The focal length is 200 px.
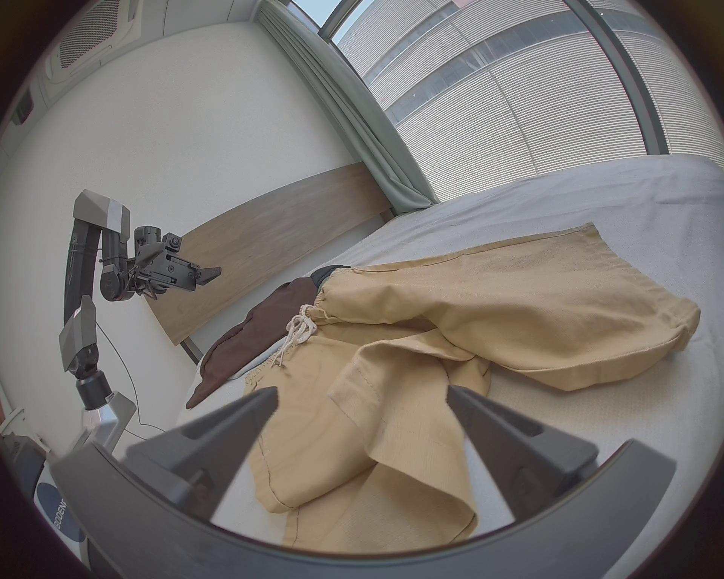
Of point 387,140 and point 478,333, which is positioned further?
point 387,140

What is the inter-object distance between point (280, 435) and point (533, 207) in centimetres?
58.2

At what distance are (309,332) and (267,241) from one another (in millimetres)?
761

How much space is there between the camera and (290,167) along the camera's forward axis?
100.7 cm

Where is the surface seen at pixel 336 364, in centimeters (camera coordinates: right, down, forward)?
(-2.9, 8.8, 22.1)

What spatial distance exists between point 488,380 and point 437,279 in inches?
7.20

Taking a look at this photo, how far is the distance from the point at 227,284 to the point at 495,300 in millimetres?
960

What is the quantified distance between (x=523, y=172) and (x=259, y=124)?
1.504 meters

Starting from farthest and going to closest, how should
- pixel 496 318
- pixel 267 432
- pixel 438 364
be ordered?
pixel 267 432 → pixel 438 364 → pixel 496 318

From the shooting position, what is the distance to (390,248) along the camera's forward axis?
57.9 cm

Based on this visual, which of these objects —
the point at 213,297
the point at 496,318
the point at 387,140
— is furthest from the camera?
the point at 387,140

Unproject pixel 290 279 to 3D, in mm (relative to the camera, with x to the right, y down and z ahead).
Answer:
(-360, -51, 963)

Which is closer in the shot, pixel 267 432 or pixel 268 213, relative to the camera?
pixel 267 432

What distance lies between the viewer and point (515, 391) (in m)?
0.095

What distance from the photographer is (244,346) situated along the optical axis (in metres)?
0.373

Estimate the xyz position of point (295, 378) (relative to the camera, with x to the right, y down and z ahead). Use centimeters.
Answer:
(-8.4, 11.3, 23.0)

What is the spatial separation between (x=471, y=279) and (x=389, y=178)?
111.9 centimetres

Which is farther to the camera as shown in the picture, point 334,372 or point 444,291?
point 334,372

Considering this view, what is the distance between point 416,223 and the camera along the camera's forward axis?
29.38 inches

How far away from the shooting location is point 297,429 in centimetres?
15.3

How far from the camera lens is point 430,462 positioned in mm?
83

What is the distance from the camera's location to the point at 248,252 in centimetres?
83.3

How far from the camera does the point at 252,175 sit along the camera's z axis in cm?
88.0
